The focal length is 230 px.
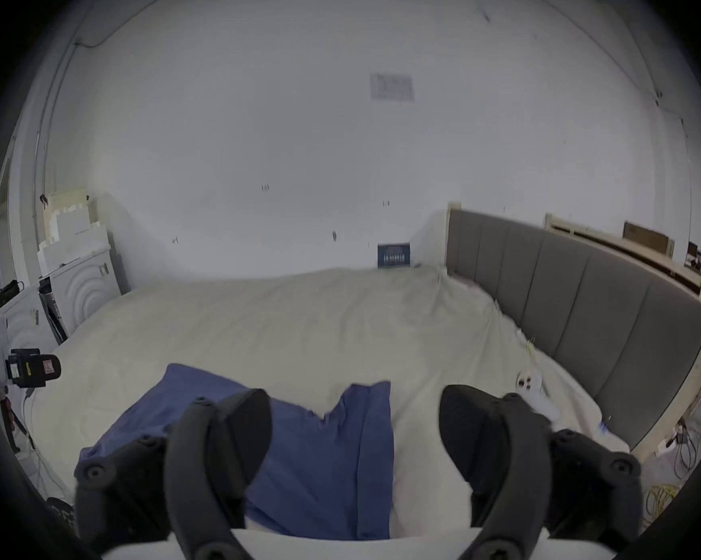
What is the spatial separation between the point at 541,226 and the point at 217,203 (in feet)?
6.655

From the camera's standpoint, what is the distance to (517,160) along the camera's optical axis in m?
1.019

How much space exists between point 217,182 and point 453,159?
50.08 inches

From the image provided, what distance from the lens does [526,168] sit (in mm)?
1034

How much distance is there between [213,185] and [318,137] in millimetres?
618

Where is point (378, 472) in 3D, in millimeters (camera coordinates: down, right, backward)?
(285, 39, -258)

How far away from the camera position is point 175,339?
601mm

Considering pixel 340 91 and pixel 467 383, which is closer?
pixel 467 383

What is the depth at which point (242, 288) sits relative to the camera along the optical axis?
997 millimetres

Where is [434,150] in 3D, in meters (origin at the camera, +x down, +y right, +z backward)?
(-0.682, 0.431, -1.020)

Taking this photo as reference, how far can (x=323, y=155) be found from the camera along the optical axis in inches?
40.19

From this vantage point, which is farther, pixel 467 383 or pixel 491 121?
pixel 491 121

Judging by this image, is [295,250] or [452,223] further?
[295,250]

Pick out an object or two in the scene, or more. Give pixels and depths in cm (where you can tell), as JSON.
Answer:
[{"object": "grey padded headboard", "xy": [577, 304]}, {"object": "shirt", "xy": [317, 458], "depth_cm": 29.0}]

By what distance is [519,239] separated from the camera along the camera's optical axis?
1.778ft

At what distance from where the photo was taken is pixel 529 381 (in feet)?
1.116

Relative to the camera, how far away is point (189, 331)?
0.648 metres

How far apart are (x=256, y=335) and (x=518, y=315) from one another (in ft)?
2.591
